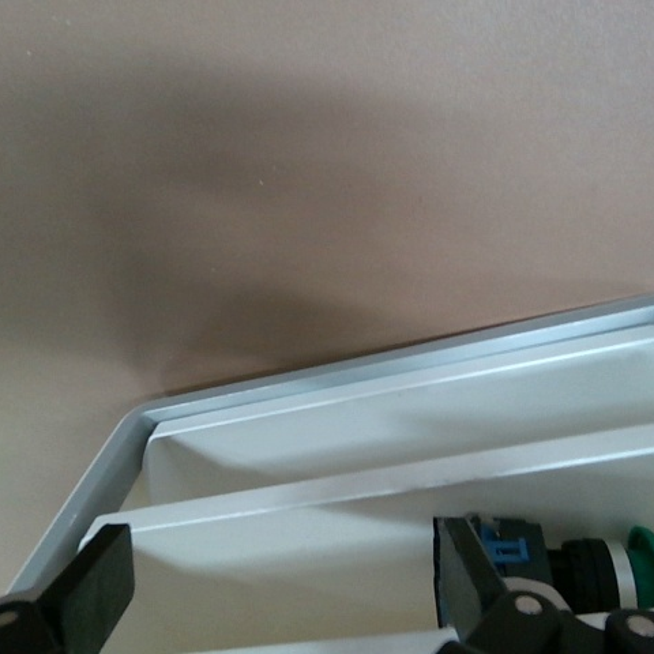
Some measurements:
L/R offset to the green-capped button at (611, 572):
Right 4.0 in
